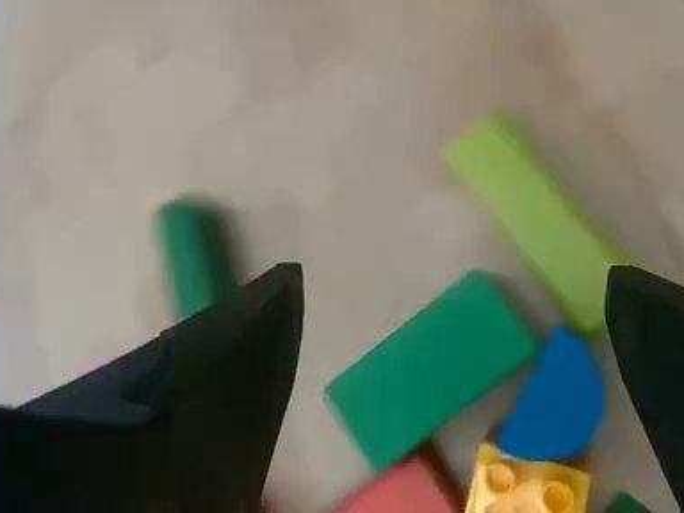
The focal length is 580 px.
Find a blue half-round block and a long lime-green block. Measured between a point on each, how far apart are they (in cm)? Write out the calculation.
Blue half-round block: pixel (547, 431), depth ≈ 16.1 cm
Long lime-green block: pixel (512, 184), depth ≈ 18.4 cm
Offset in the image plane ≈ 7.0 cm
Depth offset = 18.4 - 16.1 = 2.3 cm
Straight-line distance = √(offset in the image plane² + depth offset²) = √(7.0² + 2.3²) = 7.4 cm
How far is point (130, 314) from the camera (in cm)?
22.7
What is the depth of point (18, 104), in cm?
26.7
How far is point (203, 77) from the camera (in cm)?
24.2
